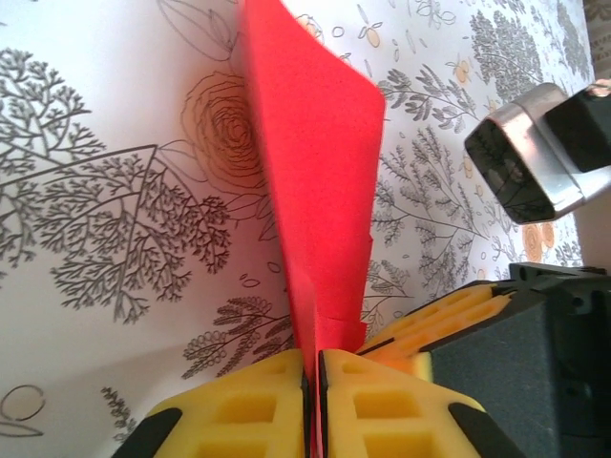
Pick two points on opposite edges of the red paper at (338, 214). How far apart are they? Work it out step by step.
Real size ≈ 12.4 cm
Opposite edges: (303, 29), (363, 341)
Size in pixels = √((363 − 303)² + (341 − 29)²) = 318 px
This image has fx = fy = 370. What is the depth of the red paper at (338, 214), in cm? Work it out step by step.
Depth = focal length × real size ÷ size in pixels = 370 × 12.4 ÷ 318 = 14.4 cm
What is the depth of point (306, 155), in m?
0.139
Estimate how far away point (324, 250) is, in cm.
13.8
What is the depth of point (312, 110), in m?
0.142
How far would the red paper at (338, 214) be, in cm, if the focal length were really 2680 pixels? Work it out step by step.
Depth = focal length × real size ÷ size in pixels = 2680 × 12.4 ÷ 318 = 104.5 cm
